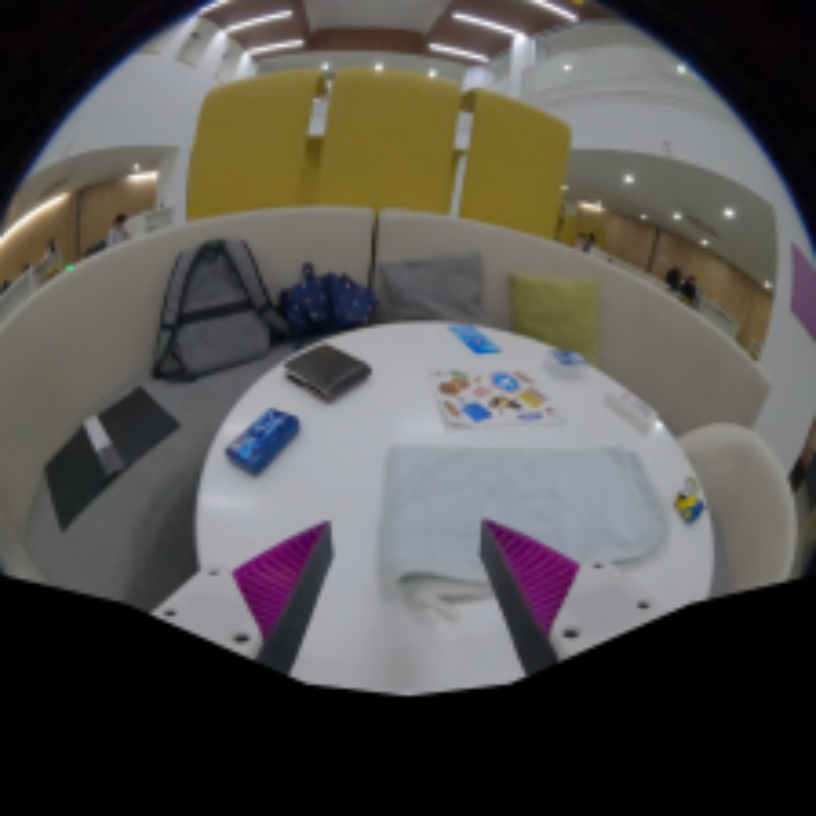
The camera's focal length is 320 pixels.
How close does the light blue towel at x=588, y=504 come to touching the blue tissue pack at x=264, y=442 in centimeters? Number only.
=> 11
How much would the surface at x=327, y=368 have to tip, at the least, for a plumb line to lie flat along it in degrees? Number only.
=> 85
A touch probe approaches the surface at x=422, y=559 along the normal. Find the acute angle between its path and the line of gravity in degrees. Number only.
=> 19
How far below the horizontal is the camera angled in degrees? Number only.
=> 38
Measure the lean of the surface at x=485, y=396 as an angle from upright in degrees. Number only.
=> 90
